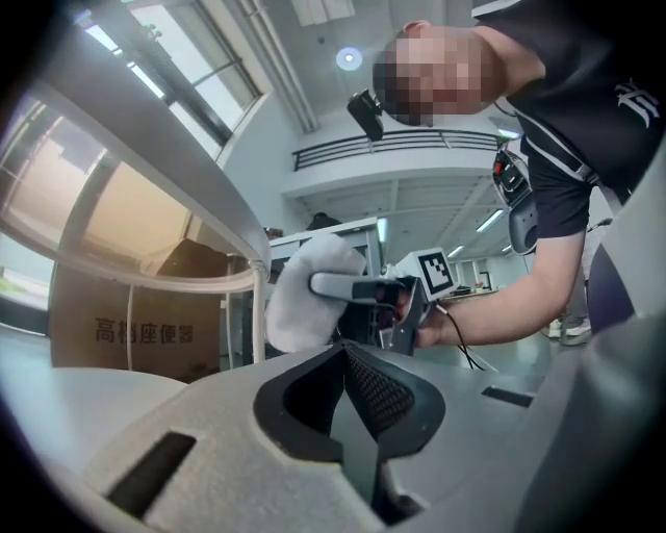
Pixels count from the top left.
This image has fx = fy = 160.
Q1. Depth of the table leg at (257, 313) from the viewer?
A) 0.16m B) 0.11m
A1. A

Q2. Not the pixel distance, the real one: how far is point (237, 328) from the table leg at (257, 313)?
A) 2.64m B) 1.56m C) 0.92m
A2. B

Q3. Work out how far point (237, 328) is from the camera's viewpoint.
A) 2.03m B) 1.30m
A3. B

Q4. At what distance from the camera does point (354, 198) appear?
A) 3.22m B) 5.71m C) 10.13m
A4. A

